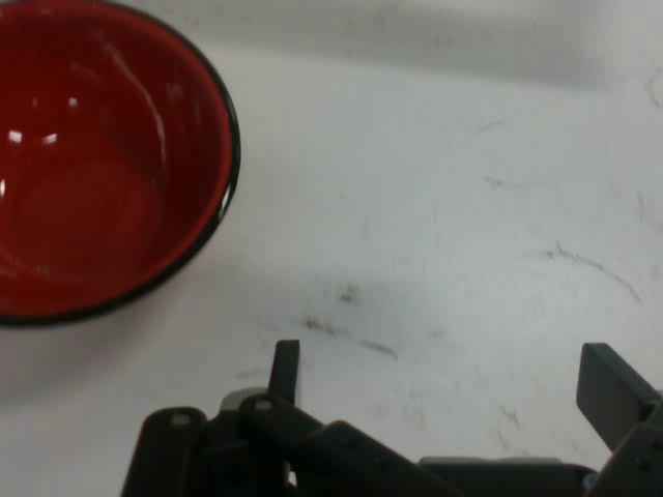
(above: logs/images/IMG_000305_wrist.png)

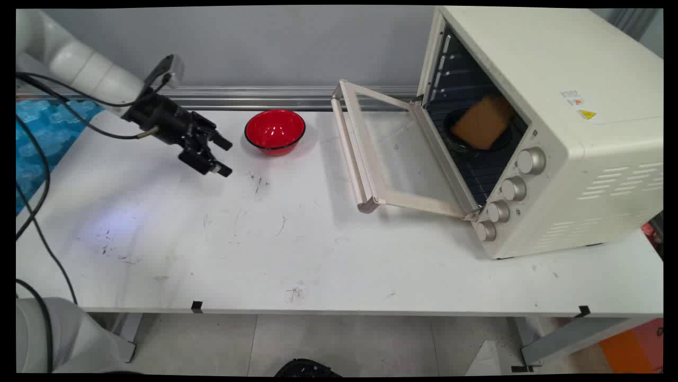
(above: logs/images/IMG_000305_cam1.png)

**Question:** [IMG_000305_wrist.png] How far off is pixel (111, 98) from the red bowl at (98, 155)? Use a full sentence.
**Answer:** From the red bowl at (98, 155) to pixel (111, 98) it is 0.029 m.

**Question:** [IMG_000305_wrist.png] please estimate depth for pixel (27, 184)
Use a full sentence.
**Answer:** The estimated depth of pixel (27, 184) from the camera is 0.305 m.

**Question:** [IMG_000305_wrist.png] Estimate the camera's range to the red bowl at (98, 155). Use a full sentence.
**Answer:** The distance from the camera to the red bowl at (98, 155) is 0.313 m.

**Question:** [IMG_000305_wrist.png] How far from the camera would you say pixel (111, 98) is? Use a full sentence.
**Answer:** Judging by eye, pixel (111, 98) is 0.305 m from the camera.

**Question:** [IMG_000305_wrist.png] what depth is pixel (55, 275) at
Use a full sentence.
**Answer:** The image puts pixel (55, 275) at a depth of 0.290 m.

